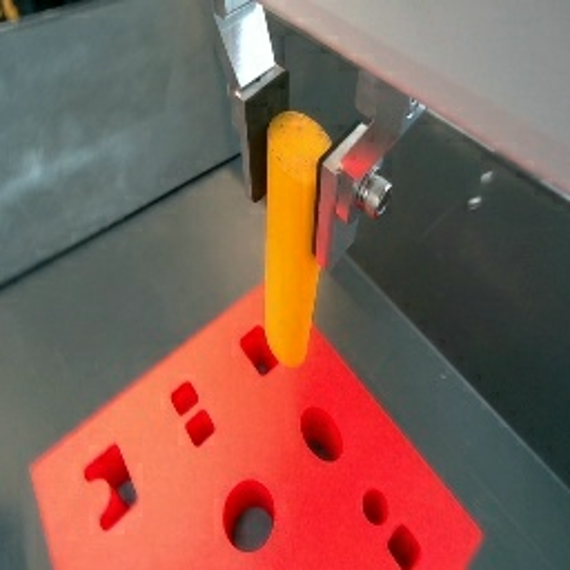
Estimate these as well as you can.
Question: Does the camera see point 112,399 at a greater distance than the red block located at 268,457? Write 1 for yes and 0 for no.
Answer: 1

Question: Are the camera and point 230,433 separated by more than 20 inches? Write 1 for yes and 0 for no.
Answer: 0

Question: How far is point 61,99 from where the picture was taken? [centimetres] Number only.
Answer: 43.8

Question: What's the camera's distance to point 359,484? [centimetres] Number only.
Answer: 24.9

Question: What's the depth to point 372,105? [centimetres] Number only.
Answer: 10.9

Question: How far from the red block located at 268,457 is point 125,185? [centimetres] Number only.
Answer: 34.7

